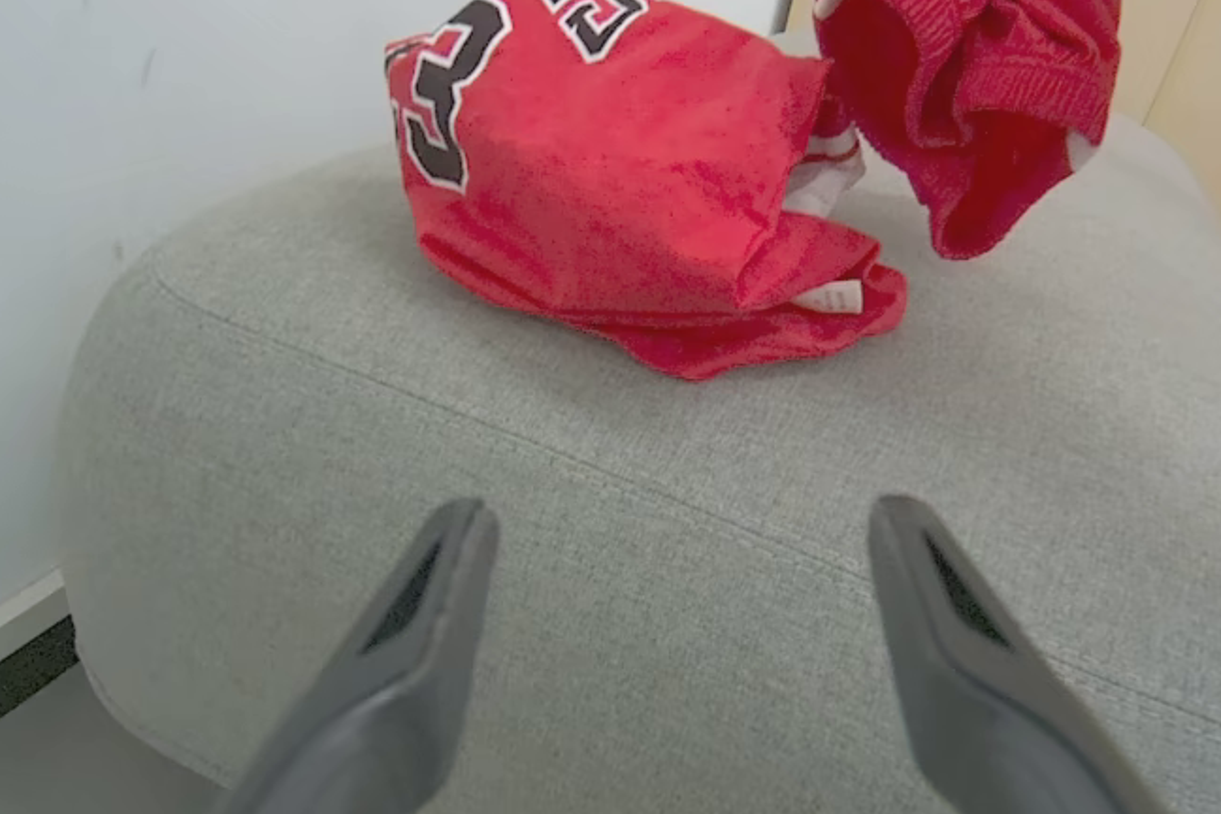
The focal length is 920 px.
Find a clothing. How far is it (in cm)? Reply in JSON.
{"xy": [607, 123], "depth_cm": 32.0}
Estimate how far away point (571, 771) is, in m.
0.321
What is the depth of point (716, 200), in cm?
30.4
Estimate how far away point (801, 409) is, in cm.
32.8
